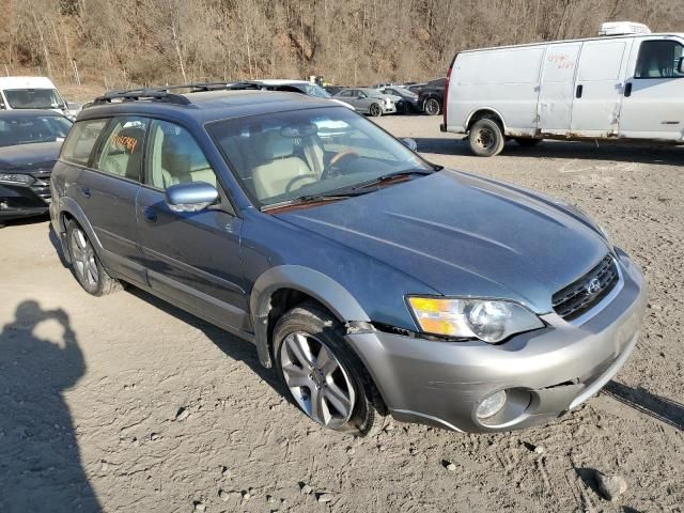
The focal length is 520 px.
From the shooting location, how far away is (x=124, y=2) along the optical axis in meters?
47.5

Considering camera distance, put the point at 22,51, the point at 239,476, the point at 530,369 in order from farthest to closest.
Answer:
the point at 22,51
the point at 239,476
the point at 530,369

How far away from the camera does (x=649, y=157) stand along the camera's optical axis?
962 centimetres

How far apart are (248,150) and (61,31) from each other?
52.0 metres

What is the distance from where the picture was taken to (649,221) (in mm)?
5742

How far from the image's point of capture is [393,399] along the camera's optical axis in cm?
231

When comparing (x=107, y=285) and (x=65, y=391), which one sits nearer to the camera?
(x=65, y=391)

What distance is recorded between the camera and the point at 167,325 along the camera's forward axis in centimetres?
402

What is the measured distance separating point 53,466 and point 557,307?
2523mm

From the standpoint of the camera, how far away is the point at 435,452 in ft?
8.41

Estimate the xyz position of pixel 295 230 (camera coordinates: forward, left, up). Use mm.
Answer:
(2637, 235, 132)

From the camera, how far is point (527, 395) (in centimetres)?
218

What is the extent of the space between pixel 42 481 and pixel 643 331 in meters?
3.58

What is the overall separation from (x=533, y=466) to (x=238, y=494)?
137 cm

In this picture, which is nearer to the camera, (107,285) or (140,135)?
(140,135)

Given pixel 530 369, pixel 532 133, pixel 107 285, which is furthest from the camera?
pixel 532 133

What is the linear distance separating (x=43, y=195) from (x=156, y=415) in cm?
490

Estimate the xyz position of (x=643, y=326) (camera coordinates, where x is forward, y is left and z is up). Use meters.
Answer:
(3.49, -2.02, -0.47)

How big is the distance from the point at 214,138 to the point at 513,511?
248cm

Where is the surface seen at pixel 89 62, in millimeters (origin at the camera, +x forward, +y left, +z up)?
(44094, 21363, 16395)

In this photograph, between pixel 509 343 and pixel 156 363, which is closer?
pixel 509 343

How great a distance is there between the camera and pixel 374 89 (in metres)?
24.8

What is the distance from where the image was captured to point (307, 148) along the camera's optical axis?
3.36m
